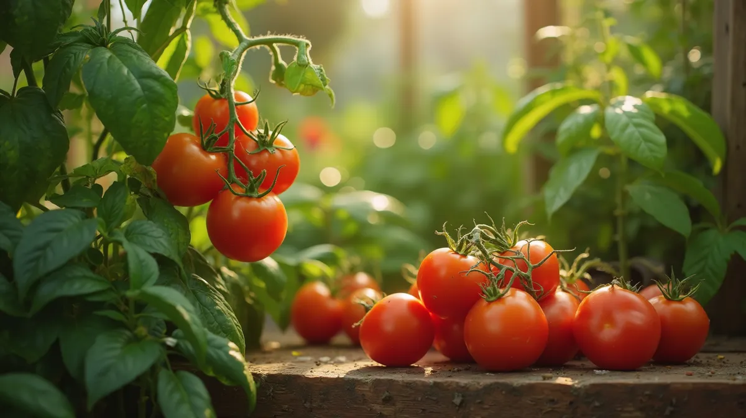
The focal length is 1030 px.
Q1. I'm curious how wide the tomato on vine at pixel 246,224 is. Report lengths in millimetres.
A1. 64 millimetres

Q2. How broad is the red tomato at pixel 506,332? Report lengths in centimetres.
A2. 6.5 centimetres

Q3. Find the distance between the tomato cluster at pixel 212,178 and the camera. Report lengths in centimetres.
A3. 81.8 centimetres

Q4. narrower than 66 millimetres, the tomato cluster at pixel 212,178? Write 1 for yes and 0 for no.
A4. 0

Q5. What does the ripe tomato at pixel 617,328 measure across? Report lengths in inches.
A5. 2.7 inches

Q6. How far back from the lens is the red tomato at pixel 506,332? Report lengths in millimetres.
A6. 789 millimetres

